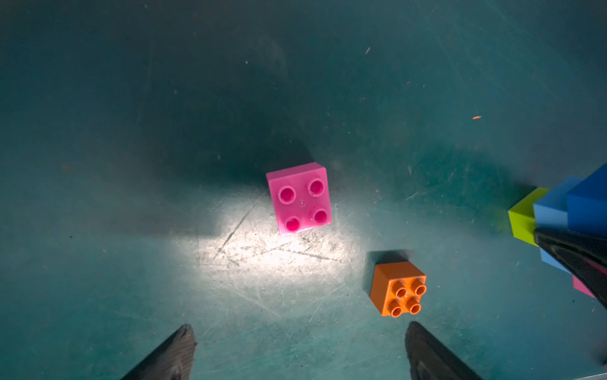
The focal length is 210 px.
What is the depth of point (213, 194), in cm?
12.2
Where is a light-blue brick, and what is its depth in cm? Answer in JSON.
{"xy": [552, 211], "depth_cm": 14.9}
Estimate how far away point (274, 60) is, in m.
0.107
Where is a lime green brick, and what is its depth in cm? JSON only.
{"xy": [525, 215], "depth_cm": 16.8}
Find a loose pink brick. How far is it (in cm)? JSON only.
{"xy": [299, 198], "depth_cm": 11.3}
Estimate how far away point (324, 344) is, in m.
0.183
